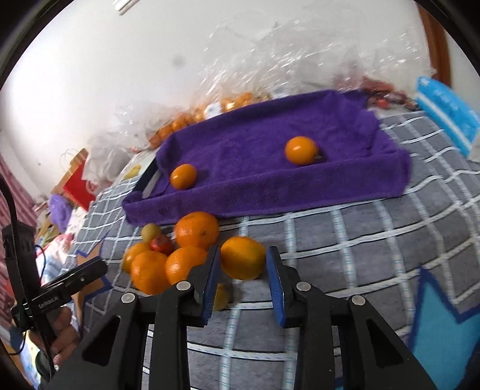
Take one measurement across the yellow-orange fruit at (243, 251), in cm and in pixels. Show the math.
Real size ≈ 3.1 cm
Edges: (243, 236), (243, 280)
Apparent size = 280 - 236 = 44 px
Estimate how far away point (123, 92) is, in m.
0.447
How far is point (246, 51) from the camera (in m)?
0.308
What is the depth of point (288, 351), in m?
0.085
